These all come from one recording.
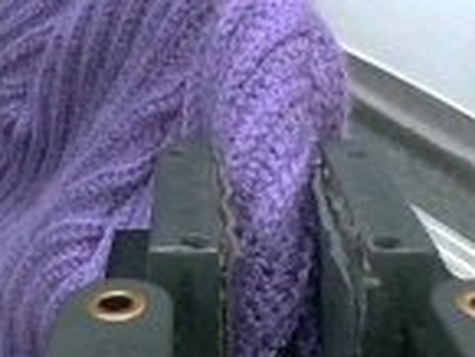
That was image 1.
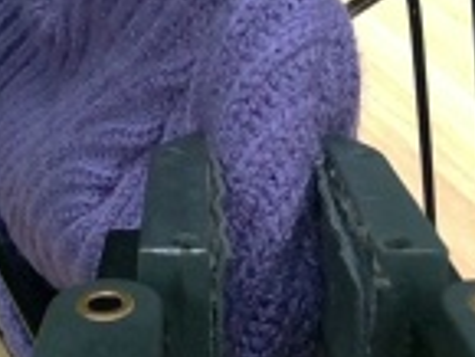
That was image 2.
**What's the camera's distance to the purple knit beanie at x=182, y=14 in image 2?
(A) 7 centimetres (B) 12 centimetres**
B

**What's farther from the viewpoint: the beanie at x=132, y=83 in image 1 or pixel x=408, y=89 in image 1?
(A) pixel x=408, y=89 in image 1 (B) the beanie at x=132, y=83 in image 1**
A

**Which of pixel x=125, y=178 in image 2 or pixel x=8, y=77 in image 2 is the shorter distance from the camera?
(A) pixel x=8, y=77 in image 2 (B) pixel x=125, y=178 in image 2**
B

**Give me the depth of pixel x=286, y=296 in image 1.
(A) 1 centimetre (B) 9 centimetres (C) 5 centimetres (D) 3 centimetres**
B

